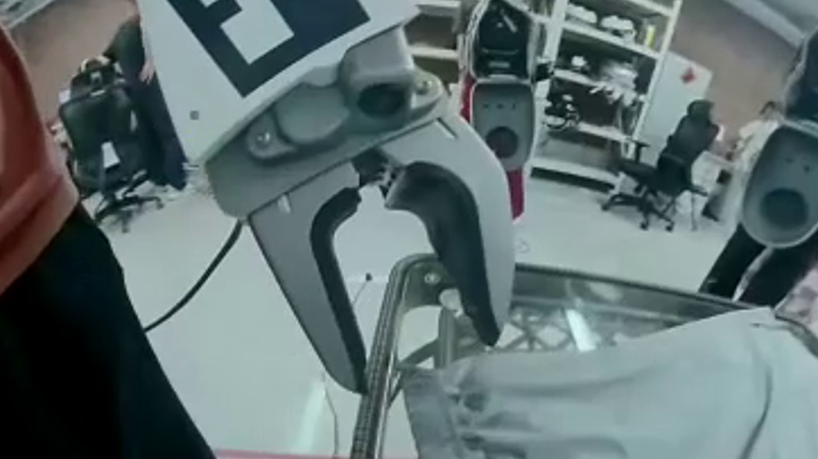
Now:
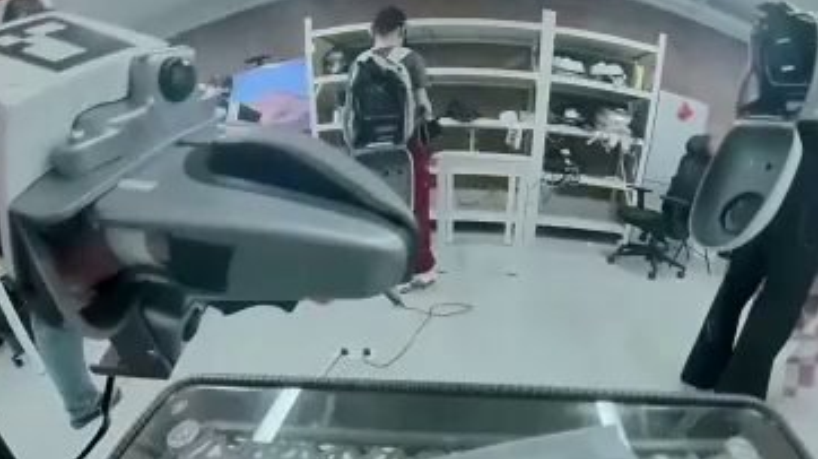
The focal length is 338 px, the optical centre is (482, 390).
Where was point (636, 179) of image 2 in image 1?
[633, 133]
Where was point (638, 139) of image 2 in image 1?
[640, 94]
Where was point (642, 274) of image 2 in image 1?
[635, 224]
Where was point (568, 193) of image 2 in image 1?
[565, 138]
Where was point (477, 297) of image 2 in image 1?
hidden
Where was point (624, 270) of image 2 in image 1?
[618, 218]
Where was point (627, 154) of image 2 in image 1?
[627, 108]
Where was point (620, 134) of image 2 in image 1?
[624, 88]
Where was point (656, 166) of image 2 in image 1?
[654, 122]
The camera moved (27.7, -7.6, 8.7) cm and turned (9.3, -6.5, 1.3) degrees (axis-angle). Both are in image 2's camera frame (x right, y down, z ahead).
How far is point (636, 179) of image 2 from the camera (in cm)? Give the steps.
Match in image 1: (633, 133)
Lens distortion: too large to triangulate
Depth ≈ 283.4 cm
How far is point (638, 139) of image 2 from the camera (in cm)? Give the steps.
Match in image 1: (640, 94)
Lens distortion: too large to triangulate
Depth ≈ 258.8 cm
